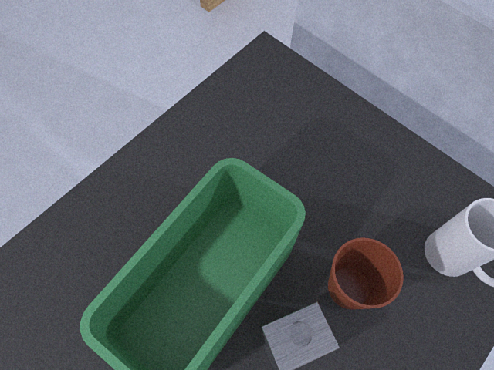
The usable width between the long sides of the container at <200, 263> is 4in.
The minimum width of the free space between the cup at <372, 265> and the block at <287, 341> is 1in.
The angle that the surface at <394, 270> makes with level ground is 82 degrees.
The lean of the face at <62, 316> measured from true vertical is 90 degrees.
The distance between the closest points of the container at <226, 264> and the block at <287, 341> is 1in.
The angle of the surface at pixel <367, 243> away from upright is 10 degrees.
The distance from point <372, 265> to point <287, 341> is 6in.
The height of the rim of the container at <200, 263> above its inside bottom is 5in.
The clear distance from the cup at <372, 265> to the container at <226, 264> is 2in.
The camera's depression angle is 65 degrees.
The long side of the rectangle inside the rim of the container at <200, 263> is 9in.
